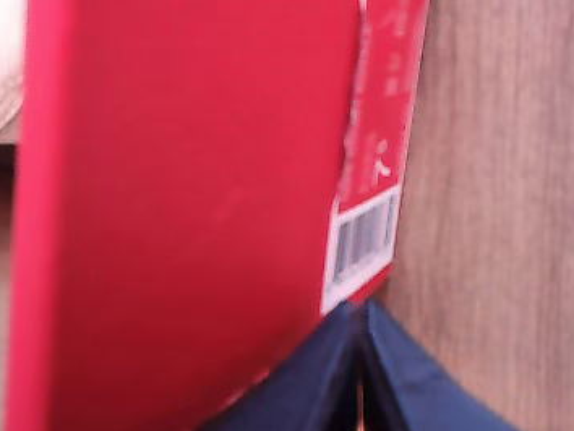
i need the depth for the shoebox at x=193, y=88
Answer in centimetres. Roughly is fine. 8 cm
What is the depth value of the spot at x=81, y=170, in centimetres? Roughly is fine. 7 cm
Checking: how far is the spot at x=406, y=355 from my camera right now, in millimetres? 107 mm
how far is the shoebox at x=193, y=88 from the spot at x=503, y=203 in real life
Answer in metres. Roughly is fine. 0.10 m
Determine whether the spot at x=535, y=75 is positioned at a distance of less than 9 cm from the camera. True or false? false
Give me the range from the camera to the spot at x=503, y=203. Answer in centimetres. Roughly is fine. 16 cm
